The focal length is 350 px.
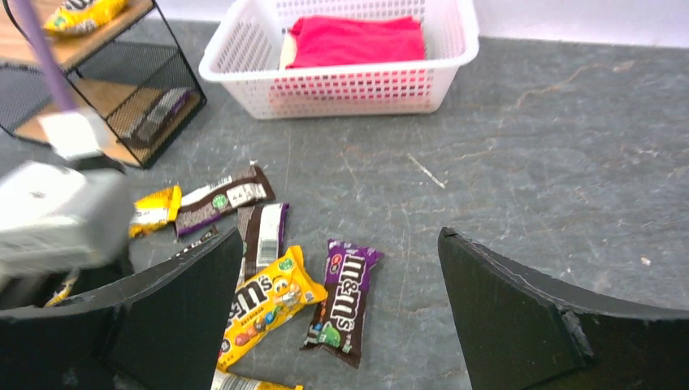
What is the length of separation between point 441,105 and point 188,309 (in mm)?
470

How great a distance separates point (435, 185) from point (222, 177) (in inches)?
10.94

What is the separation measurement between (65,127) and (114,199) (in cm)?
4.0

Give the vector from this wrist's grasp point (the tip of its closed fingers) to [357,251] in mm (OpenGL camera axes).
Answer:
(16, -38, -197)

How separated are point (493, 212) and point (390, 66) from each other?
19.8 cm

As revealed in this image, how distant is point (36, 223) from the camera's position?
13.0cm

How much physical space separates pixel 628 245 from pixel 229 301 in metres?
0.39

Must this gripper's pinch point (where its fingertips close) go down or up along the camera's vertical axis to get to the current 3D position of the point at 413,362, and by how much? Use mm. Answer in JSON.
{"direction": "down", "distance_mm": 129}

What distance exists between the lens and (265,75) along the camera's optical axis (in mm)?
417

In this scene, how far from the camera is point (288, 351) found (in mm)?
325

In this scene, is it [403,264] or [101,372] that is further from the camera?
[403,264]

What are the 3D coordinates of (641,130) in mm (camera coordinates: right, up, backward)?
(364, 80, -425)

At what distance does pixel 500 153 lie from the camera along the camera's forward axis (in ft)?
1.42

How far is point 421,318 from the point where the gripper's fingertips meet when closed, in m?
0.22

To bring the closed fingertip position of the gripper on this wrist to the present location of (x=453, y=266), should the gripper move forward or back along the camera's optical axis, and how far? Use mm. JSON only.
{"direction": "back", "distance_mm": 20}

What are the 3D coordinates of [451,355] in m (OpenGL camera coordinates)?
(0.095, -0.139, -0.305)

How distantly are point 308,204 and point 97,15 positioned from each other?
331mm

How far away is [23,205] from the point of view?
0.13 metres

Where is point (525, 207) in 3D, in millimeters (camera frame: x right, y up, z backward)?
(199, -12, -382)

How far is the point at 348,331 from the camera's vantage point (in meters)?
0.30

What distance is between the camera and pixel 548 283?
0.09m

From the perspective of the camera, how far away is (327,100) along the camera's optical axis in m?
0.47

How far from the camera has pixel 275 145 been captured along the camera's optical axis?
496 mm

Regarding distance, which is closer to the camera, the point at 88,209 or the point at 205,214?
the point at 88,209

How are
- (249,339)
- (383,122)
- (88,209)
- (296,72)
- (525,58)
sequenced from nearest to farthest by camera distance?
1. (88,209)
2. (249,339)
3. (296,72)
4. (383,122)
5. (525,58)

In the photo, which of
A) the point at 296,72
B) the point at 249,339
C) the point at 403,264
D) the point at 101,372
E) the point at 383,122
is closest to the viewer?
the point at 101,372

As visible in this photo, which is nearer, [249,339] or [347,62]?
[249,339]
